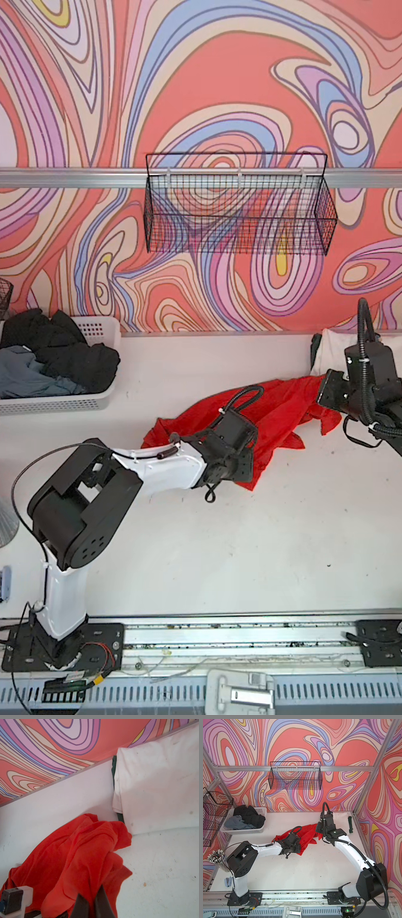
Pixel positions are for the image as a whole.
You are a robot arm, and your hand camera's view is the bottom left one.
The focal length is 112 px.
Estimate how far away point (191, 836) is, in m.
0.252
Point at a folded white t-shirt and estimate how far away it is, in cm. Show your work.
Location: (177, 779)
Opposite edges: (172, 734), (186, 827)
Size in the image = √((186 - 172)² + (827 - 734)²) = 94 px
Actual size ≈ 23.0 cm
Distance = focal length · actual size / size in the image = 112 · 23.0 / 94 = 27.4 cm
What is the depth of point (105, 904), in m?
0.063
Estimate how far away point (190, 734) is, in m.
0.266
